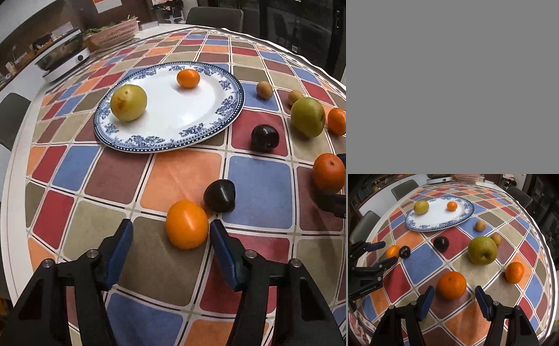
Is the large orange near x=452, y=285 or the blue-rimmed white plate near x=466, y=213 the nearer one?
the large orange

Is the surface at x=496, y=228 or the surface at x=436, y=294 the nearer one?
the surface at x=436, y=294

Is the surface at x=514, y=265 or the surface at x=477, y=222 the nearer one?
the surface at x=514, y=265

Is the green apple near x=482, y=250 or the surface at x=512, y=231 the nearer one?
the green apple near x=482, y=250

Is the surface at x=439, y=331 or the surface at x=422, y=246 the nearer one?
the surface at x=439, y=331

